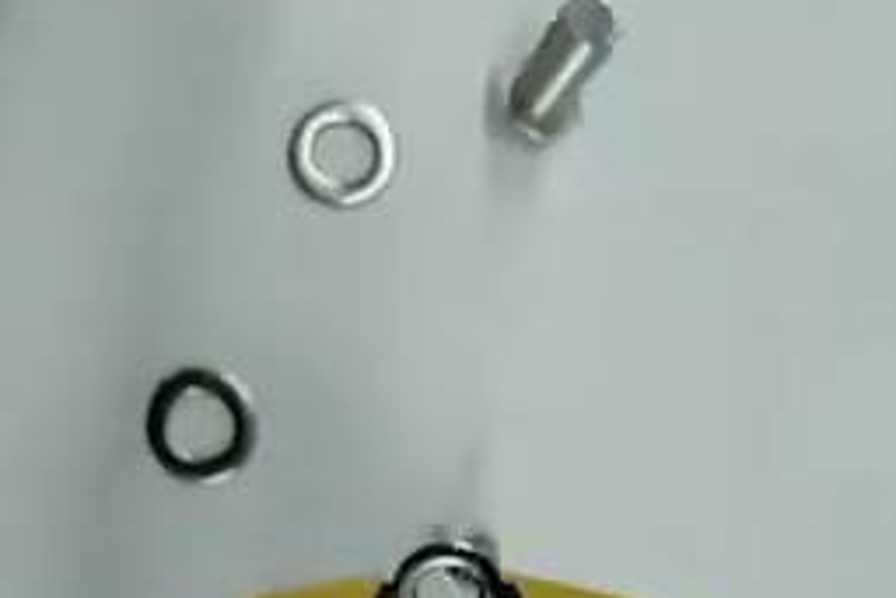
<question>How wide does the small washer at [344, 113] measure? Round it.</question>
<answer>4 centimeters</answer>
